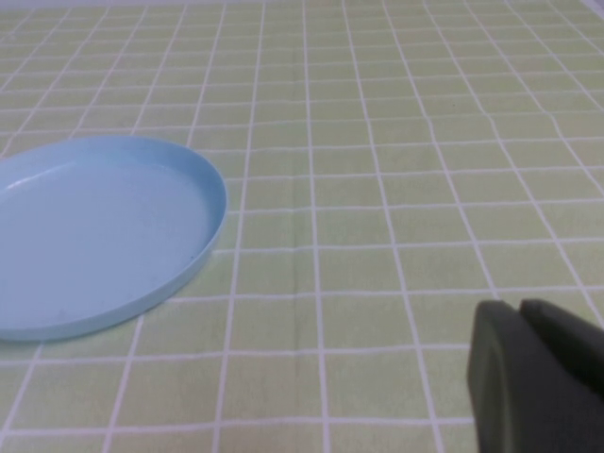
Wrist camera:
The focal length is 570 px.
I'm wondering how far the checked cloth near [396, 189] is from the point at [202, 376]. 19.0 centimetres
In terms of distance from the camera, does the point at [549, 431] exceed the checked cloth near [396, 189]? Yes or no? no
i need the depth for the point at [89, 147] 41.2 centimetres
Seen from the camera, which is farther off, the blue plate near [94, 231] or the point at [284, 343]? the blue plate near [94, 231]
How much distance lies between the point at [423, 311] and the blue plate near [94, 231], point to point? 20.3 centimetres
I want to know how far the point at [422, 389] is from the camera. 26.4 centimetres
